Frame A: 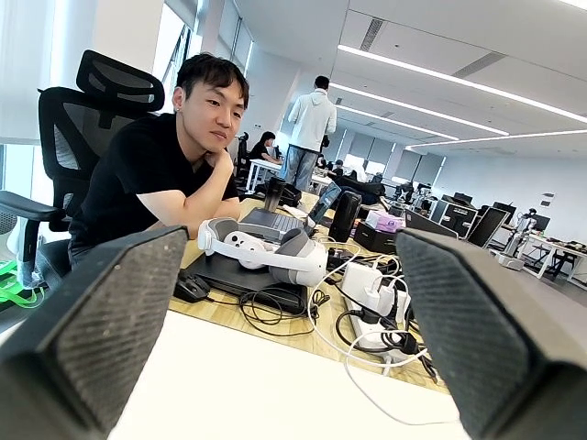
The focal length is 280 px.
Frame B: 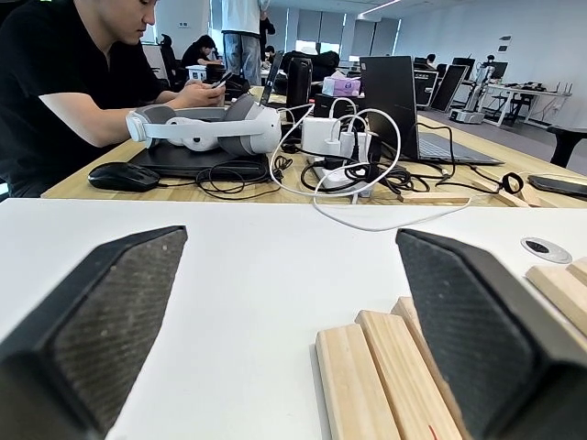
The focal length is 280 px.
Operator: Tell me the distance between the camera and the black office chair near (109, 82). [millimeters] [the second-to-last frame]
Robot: The black office chair near (109, 82) is at a depth of 944mm.
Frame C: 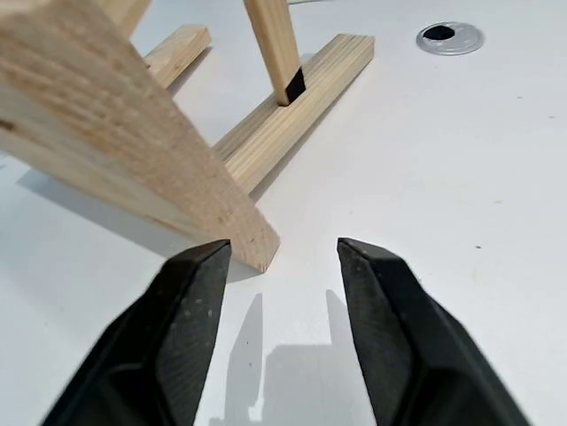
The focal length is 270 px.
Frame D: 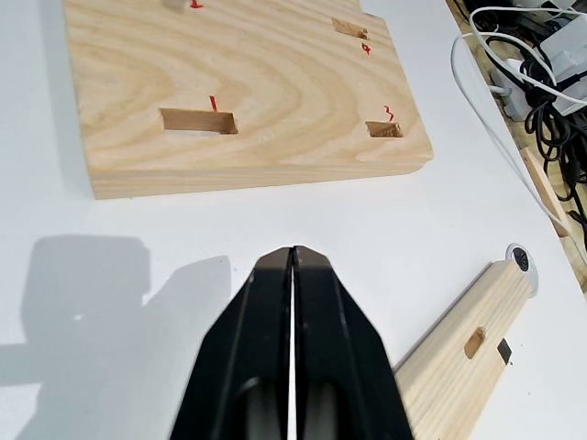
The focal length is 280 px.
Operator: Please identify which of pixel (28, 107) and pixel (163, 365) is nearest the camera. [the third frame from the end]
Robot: Looking at pixel (28, 107) and pixel (163, 365), what sits nearer the lens is pixel (163, 365).
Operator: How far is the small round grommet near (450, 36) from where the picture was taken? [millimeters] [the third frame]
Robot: The small round grommet near (450, 36) has a depth from the camera of 248mm.
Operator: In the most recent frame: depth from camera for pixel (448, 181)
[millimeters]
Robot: Pixel (448, 181) lies at roughly 272mm from the camera.
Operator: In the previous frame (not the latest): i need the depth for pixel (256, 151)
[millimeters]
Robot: From the lens, pixel (256, 151) is about 176mm away.
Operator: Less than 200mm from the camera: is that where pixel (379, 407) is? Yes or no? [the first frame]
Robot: No.
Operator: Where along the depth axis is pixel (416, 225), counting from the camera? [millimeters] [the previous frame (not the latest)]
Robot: Along the camera's viewing axis, pixel (416, 225) is 159mm out.
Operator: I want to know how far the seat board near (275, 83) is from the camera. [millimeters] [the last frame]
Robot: The seat board near (275, 83) is at a depth of 169mm.
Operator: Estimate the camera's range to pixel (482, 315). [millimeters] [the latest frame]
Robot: Relative to the camera, pixel (482, 315) sits at a depth of 210mm.
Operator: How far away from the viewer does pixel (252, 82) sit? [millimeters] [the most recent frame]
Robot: Judging by eye, pixel (252, 82) is 161mm from the camera.
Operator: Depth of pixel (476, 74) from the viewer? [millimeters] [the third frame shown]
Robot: From the lens, pixel (476, 74) is about 216mm away.
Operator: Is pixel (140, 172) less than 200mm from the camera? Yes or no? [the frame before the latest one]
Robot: Yes.
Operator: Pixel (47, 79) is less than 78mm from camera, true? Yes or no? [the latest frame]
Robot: No.
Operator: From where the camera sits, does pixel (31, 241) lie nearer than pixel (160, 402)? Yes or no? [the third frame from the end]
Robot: No.
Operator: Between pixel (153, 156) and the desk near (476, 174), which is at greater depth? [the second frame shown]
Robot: Depth comparison of pixel (153, 156) and the desk near (476, 174): the farther is the desk near (476, 174).
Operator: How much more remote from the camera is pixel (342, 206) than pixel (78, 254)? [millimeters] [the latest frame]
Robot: From the viewpoint, pixel (342, 206) is farther than pixel (78, 254) by approximately 80mm.
